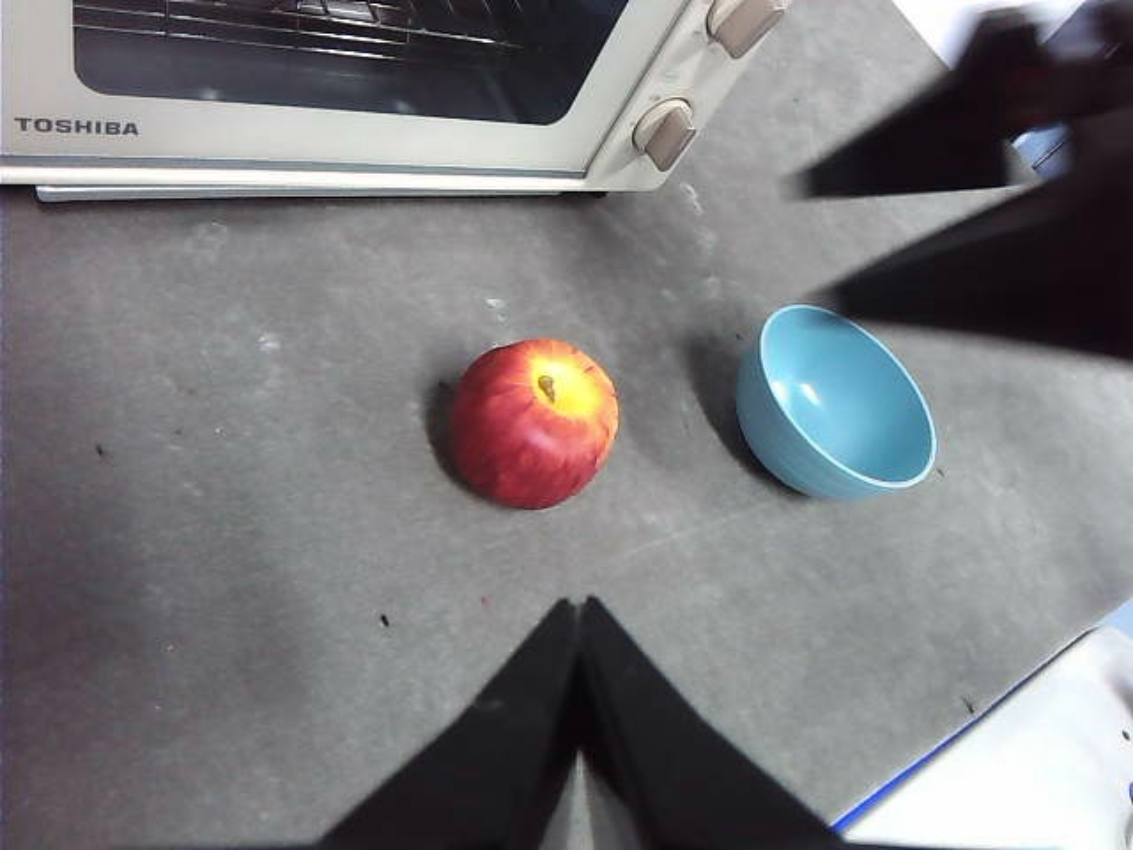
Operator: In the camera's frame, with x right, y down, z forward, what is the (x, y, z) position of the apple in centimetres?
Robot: [-2.0, 0.0, 33.5]
